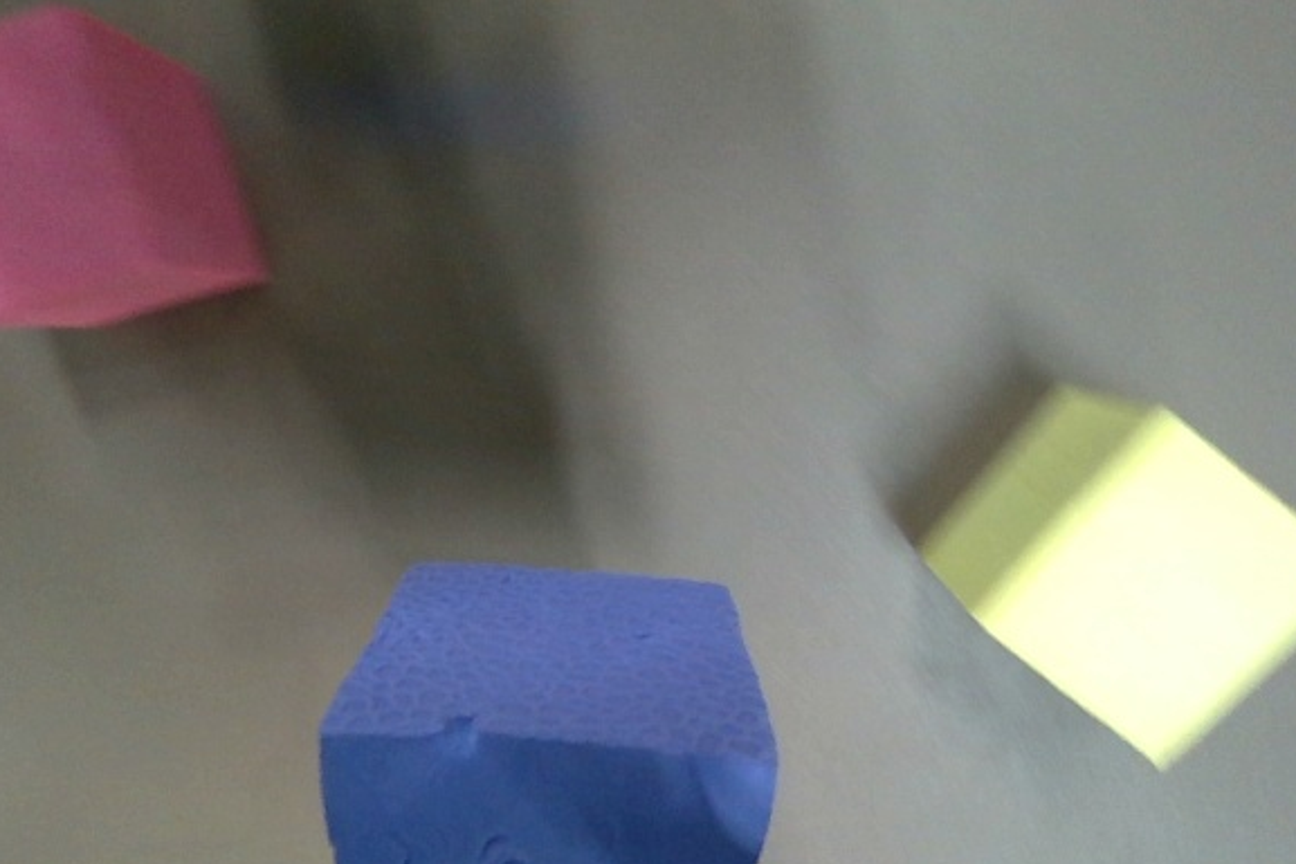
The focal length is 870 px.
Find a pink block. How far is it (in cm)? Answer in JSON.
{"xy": [64, 194], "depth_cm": 20.0}
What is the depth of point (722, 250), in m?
0.248
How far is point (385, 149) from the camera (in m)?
0.250
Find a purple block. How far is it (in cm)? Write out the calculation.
Location: (549, 748)
Edge pixels: (329, 820), (767, 820)
Span in pixels = 767 - 329 = 438 px
Physical span ≈ 5.7 cm
Distance = focal length * physical span / span in pixels = 870 * 5.7 / 438 = 11.3 cm
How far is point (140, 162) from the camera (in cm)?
20.4
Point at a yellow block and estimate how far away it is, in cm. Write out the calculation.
Location: (1112, 546)
Edge pixels: (1044, 676), (1223, 457)
Span in pixels = sqrt((1223 - 1044)^2 + (676 - 457)^2) = 283 px
Physical span ≈ 6.5 cm
Distance = focal length * physical span / span in pixels = 870 * 6.5 / 283 = 20.0 cm
